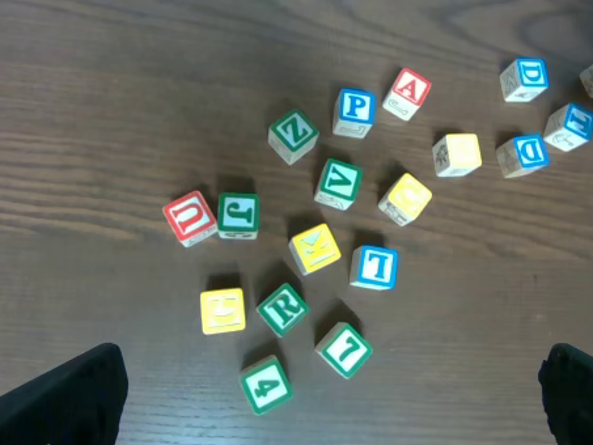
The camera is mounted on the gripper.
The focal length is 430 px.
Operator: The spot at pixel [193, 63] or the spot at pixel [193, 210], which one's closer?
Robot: The spot at pixel [193, 210]
